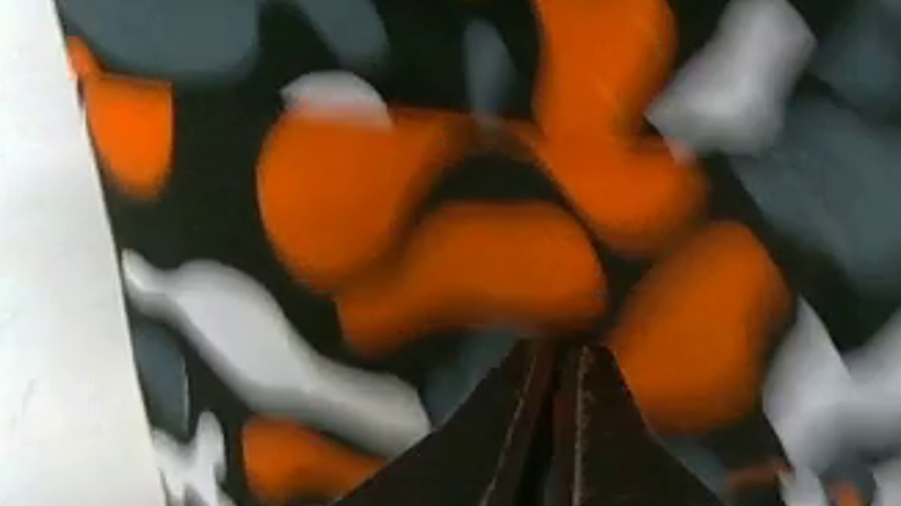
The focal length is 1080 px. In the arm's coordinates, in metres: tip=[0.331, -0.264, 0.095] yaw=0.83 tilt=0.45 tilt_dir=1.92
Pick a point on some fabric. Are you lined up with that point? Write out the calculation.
Fabric: at (648, 70)
Going straight down, the gripper lands at: (514, 251)
Error right in the picture ≈ 0.023 m
Error up in the picture ≈ 0.028 m
Picture right, in the arm's axes = (cos(yaw), sin(yaw)) = (cos(0.83), sin(0.83)) = (0.675, 0.738)
Picture up, in the arm's axes = (-sin(yaw), cos(yaw)) = (-0.738, 0.675)
Move = error right × picture right + error up × picture up = 0.023 × (0.675, 0.738) + 0.028 × (-0.738, 0.675) = (-0.005, 0.036) m
New position = tip + move = (0.331, -0.264) + (-0.005, 0.036) = (0.326, -0.228) m
Length of the move = √((-0.005)² + 0.036²) = 0.036 m
Lined up (within 0.02 m)? 0.036 ≥ 0.02, so no
